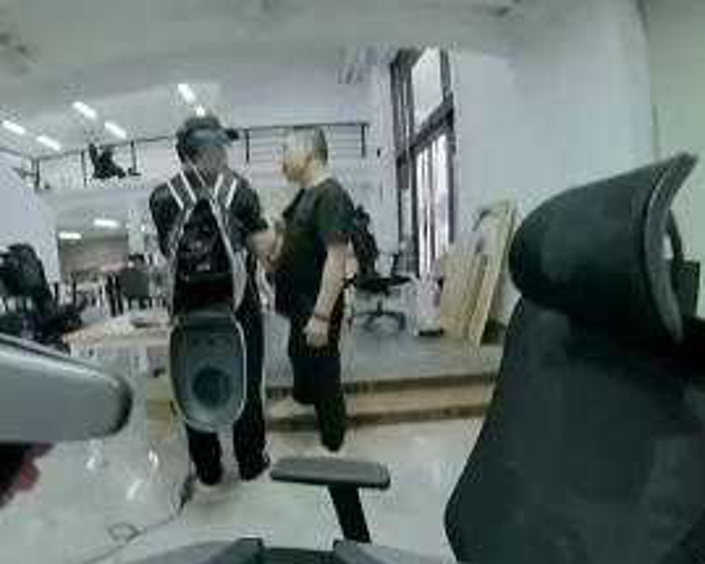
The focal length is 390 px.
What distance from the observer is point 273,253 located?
176.6 cm

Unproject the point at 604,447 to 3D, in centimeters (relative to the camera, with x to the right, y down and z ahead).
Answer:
(27.1, 16.4, 36.3)

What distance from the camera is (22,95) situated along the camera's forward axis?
258.8 cm

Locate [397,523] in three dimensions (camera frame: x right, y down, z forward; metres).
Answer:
(0.206, 0.992, 1.457)

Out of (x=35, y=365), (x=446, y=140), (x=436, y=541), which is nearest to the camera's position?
(x=35, y=365)

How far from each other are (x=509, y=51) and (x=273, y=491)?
354.9cm

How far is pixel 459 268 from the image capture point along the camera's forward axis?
12.279 ft

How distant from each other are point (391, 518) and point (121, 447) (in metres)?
1.723

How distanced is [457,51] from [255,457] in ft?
10.477

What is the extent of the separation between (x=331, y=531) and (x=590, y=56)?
116.53 inches

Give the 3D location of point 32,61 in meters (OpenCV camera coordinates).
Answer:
(-2.417, -1.849, 2.406)

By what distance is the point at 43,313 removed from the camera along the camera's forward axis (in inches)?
118.34

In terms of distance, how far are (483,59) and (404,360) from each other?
9.175ft

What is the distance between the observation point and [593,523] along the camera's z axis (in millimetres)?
334

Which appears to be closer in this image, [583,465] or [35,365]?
[35,365]

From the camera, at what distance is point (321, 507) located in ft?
5.133

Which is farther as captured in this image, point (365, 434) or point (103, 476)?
point (365, 434)

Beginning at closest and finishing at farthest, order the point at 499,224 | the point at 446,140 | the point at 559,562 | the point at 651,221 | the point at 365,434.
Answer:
the point at 651,221
the point at 559,562
the point at 365,434
the point at 499,224
the point at 446,140

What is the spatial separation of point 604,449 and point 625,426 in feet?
0.131

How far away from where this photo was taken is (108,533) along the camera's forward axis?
1285 mm

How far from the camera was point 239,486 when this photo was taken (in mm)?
1713

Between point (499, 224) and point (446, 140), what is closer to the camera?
point (499, 224)

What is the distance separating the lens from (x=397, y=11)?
9.151ft
